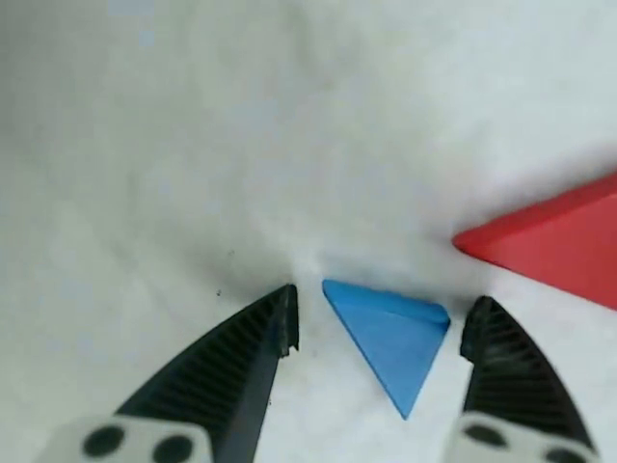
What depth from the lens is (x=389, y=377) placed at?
0.123 meters

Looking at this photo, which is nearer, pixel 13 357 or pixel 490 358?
pixel 490 358

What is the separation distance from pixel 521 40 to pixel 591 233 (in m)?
0.051

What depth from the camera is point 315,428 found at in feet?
0.488

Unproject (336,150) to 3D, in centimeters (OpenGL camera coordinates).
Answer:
(0.4, 2.0, -10.6)

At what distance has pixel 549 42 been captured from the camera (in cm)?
9.2

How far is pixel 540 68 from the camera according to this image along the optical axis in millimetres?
95

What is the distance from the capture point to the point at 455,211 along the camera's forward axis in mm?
112

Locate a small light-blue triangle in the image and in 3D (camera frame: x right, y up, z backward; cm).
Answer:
(390, 333), at (2.0, -2.8, -12.1)

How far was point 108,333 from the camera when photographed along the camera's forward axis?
13.2 centimetres

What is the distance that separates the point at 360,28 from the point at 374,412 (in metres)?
0.115

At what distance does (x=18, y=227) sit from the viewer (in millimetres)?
115

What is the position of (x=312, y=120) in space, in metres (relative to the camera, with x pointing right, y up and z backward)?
(-0.001, 0.026, -0.102)

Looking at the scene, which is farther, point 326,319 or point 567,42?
point 326,319

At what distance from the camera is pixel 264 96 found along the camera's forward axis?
99mm

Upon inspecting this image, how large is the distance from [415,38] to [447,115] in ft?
0.061
